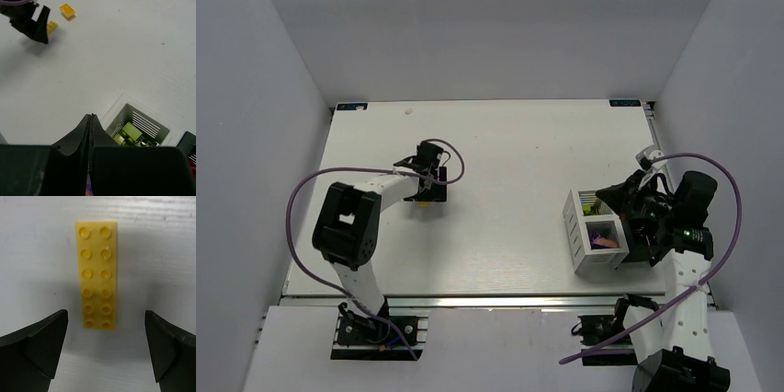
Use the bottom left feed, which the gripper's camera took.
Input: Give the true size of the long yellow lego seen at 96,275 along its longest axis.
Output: 3.7 inches
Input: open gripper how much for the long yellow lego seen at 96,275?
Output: 1.2 inches
